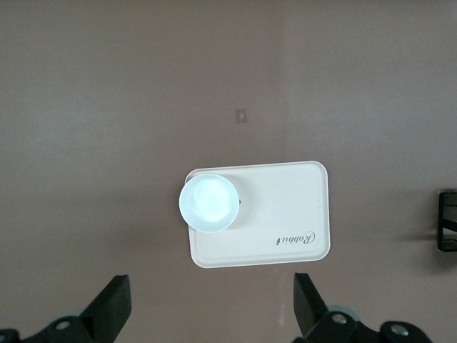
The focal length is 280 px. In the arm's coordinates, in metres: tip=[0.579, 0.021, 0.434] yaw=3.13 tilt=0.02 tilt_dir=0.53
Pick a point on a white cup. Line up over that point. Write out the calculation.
White cup: pixel (208, 196)
Spot straight below the gripper: (229, 185)
Gap right in the picture ≈ -0.045 m
Gap up in the picture ≈ -0.026 m
Picture right, in the arm's axes = (cos(yaw), sin(yaw)) = (cos(3.13), sin(3.13)) = (-1.000, 0.012)
Picture up, in the arm's axes = (-sin(yaw), cos(yaw)) = (-0.012, -1.000)
Move = gap right * picture right + gap up * picture up = -0.045 * (-1.000, 0.012) + (-0.026) * (-0.012, -1.000) = (0.045, 0.025) m
Target = tip + move = (0.579, 0.021) + (0.045, 0.025) = (0.624, 0.046) m
Length of the move = sqrt(0.045^2 + 0.025^2) = 0.051 m
Lined up to begin with (within 0.02 m)? 0.051 >= 0.02, so no
